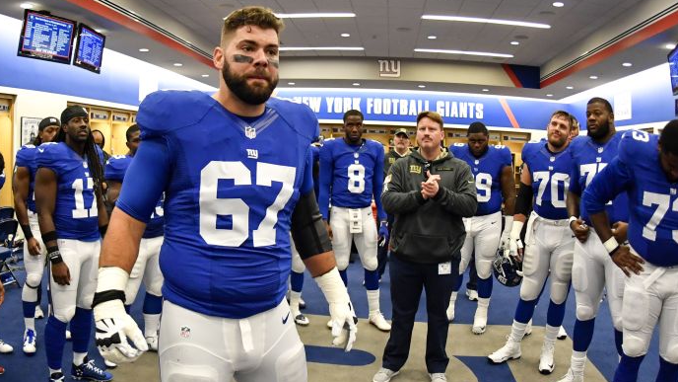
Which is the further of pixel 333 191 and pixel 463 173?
pixel 333 191

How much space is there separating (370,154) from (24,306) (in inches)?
136

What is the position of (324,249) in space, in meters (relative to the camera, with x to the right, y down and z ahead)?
(-0.07, 0.23, 2.22)

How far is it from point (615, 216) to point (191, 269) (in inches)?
118

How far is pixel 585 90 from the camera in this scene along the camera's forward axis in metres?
16.9

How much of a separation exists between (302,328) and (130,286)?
6.68ft

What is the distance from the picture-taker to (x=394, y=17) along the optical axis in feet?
33.3

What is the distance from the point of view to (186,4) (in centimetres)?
900

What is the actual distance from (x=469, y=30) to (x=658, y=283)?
30.3 feet

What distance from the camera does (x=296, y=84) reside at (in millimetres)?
16059

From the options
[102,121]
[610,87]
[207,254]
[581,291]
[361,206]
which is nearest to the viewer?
[207,254]

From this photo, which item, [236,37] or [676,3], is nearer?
[236,37]

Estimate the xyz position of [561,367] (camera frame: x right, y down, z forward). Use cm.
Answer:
(162, 135, 456)

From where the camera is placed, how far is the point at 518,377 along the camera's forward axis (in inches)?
169

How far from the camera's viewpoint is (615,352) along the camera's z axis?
499cm

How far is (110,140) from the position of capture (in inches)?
479

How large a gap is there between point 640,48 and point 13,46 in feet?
33.3

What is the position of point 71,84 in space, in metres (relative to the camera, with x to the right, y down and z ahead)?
(-5.17, -2.07, 10.21)

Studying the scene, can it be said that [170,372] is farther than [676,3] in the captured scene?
No

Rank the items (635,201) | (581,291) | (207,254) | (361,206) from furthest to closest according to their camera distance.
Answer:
(361,206)
(581,291)
(635,201)
(207,254)

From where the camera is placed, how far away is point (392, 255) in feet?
13.3

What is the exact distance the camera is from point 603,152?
13.4 ft

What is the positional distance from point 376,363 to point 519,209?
201cm
